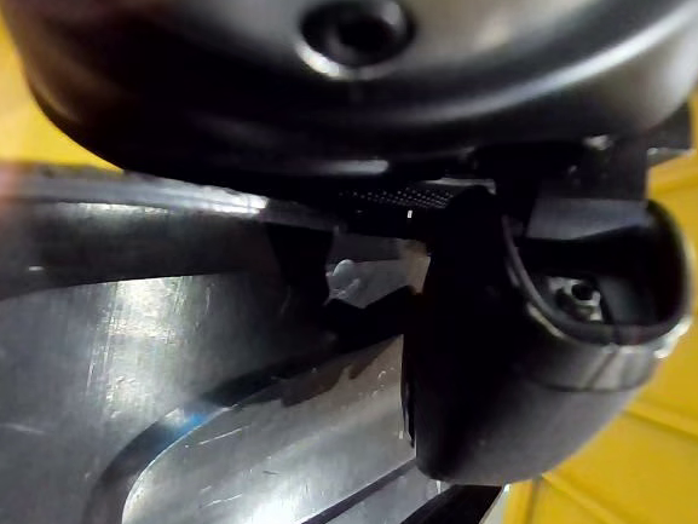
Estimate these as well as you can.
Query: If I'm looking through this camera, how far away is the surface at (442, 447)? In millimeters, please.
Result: Close to 73 mm.
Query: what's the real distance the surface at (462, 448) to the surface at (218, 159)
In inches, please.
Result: It's about 2.9 in.
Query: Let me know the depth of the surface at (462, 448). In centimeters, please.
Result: About 6.7 cm from the camera.
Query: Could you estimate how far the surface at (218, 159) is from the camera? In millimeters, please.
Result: I'd estimate 73 mm.
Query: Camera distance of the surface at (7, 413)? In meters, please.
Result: It's 0.085 m away.
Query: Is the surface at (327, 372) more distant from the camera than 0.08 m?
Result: yes
